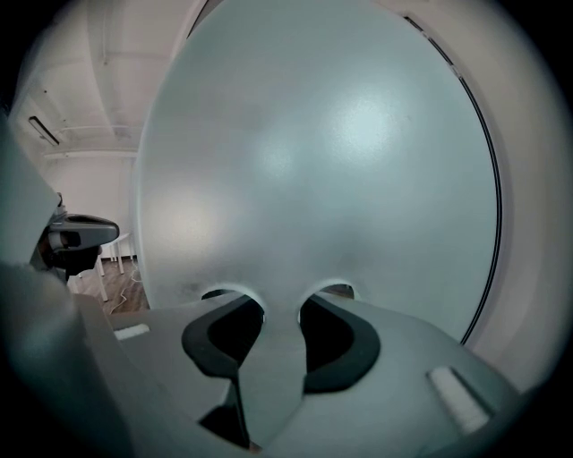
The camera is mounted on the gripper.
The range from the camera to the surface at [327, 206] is 10.1 centimetres.
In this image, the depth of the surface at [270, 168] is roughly 9.6 centimetres.
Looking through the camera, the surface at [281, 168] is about 9.6 centimetres away.
